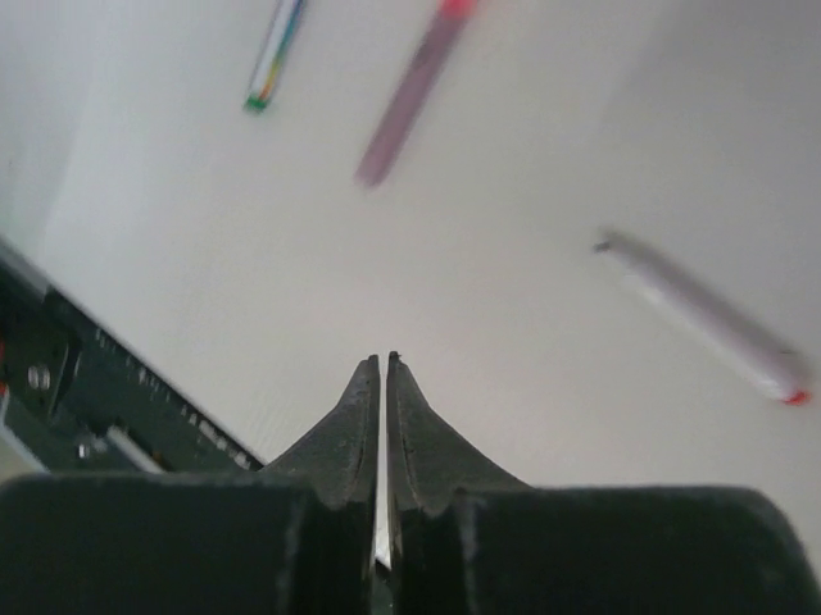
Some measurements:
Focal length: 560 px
- If someone slid the white pen @ <738, 340> over to the purple-capped pen @ <431, 45>, would it travel up or down in the frame?
= up
- Imagine someone sliding the purple-capped pen @ <431, 45> over to the white pen @ <738, 340>. Right or left, in the image?
= right
- Estimate the width of the white pen @ <738, 340>: is it above 0.03 m? Write 1 for yes and 0 for no.
= 0
